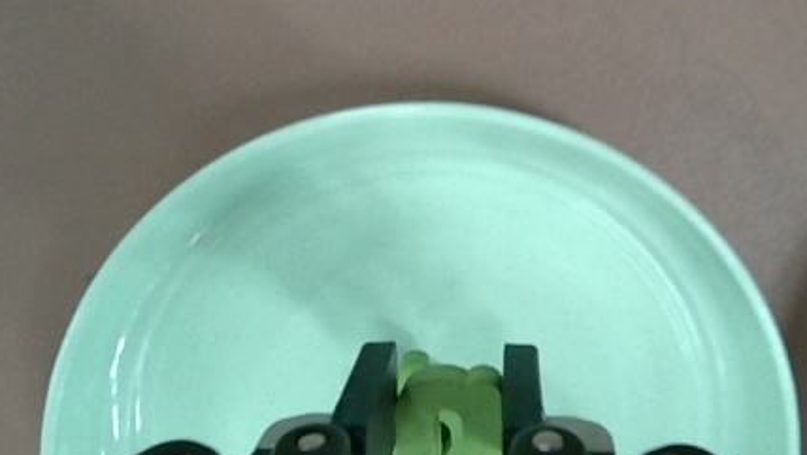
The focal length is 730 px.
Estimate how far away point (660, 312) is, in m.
0.208
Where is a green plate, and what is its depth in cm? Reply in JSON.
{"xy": [451, 229], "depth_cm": 20.4}
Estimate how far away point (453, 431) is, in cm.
15.4
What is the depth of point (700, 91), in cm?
20.8
